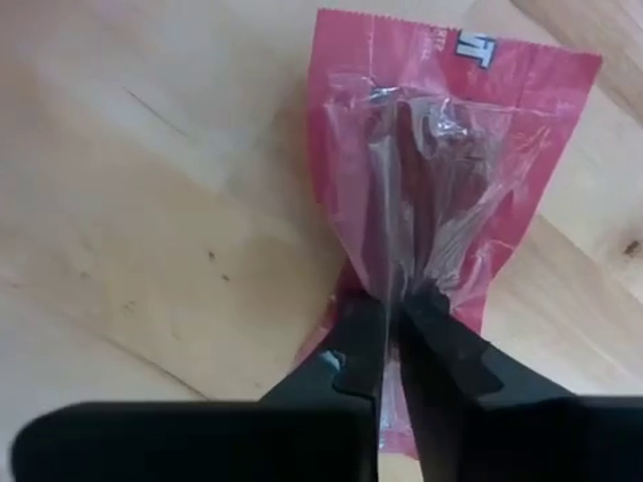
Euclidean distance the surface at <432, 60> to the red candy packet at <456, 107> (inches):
0.4
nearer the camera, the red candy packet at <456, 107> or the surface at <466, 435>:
surface at <466, 435>
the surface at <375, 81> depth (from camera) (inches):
3.4
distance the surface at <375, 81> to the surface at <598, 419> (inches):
2.9
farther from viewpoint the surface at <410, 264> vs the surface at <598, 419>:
surface at <410, 264>
